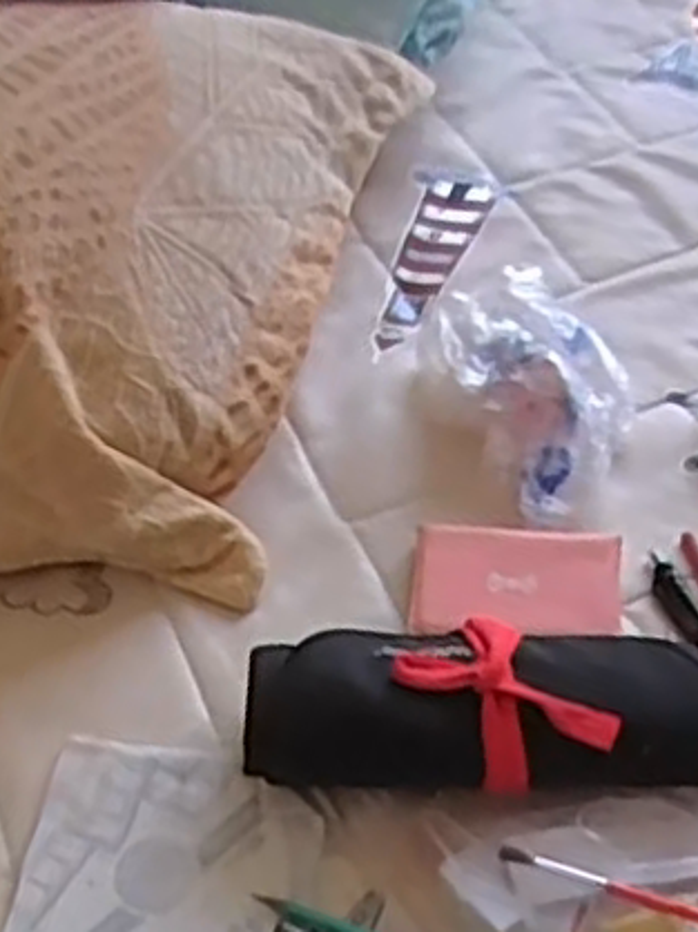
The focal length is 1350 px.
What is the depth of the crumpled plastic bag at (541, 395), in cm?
72.7
